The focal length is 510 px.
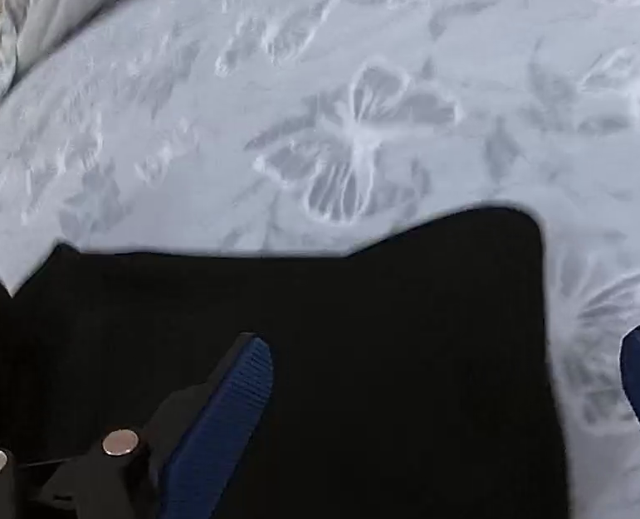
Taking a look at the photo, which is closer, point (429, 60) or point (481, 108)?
point (481, 108)

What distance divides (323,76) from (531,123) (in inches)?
6.95

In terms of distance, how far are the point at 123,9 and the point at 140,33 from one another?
22.0cm

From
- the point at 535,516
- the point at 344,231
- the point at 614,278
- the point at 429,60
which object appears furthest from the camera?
the point at 429,60

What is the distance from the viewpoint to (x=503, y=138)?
0.263 m

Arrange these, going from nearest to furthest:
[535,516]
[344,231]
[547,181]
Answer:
[535,516] → [547,181] → [344,231]

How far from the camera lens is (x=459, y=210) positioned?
24.7cm

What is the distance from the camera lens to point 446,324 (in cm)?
21.5

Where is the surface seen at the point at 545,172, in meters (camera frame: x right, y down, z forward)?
(0.113, -0.043, 0.238)

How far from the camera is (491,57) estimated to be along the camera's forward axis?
0.991 ft

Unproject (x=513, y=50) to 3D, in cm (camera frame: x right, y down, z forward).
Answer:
(12.3, -13.7, 29.6)

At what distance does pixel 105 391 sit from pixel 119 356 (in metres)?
0.024

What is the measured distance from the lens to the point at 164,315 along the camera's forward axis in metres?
0.303

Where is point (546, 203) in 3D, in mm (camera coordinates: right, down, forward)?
(109, -26, 228)

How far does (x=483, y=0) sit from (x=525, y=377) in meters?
0.295

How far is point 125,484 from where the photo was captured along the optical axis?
73 mm

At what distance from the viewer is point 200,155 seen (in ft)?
1.288

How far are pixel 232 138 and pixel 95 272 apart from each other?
5.77 inches

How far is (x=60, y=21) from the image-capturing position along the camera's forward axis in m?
0.851

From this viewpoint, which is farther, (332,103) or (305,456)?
(332,103)

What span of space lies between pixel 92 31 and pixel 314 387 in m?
0.892

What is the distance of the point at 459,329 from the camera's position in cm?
21.1

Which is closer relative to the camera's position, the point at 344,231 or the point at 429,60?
the point at 344,231
